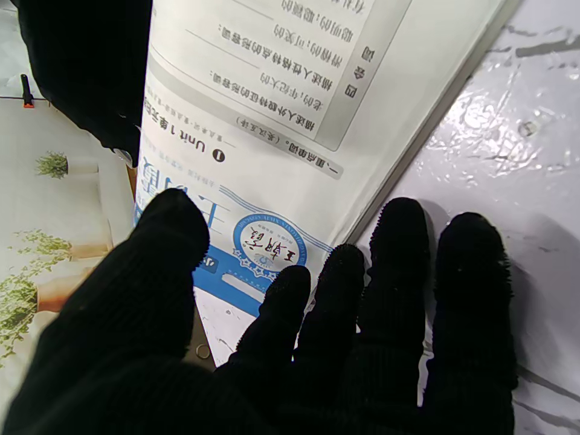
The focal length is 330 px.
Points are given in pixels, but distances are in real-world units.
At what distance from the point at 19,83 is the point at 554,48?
2347mm

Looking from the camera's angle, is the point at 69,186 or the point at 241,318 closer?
the point at 241,318

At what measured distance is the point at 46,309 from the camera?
57.4 centimetres

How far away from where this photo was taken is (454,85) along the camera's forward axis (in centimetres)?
10.4

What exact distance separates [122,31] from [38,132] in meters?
0.897

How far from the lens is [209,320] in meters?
0.398

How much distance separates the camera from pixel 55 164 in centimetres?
84.8

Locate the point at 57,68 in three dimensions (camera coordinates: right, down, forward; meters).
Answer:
(-0.133, -0.086, 0.198)

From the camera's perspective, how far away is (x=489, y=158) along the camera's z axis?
0.097 metres

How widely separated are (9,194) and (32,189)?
43 millimetres

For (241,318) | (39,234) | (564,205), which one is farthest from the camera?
(39,234)

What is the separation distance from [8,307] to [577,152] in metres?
0.743

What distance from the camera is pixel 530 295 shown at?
89 millimetres

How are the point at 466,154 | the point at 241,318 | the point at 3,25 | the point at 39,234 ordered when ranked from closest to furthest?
the point at 466,154, the point at 241,318, the point at 39,234, the point at 3,25

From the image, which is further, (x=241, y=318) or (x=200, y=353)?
(x=200, y=353)

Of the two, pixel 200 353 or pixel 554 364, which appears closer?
pixel 554 364

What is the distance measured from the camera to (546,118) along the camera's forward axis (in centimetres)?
8.3

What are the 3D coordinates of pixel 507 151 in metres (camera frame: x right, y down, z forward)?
(0.063, -0.019, 0.092)

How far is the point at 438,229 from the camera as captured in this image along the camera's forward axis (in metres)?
0.113

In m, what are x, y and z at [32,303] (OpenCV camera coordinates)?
(-0.439, 0.147, 0.576)

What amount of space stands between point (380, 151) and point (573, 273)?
0.242ft

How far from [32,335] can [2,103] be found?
760 mm

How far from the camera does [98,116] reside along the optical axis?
0.209m
